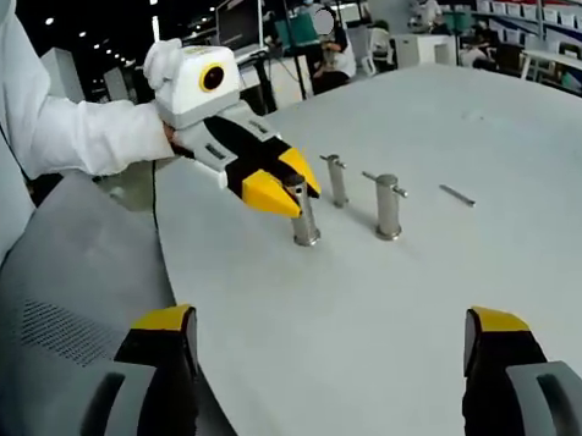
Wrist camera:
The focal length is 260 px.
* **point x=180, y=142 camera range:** 0.208 m
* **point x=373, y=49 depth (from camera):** 2.940 m
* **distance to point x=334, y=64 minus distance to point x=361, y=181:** 1.875 m
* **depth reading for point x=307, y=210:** 0.234 m
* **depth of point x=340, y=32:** 1.995 m
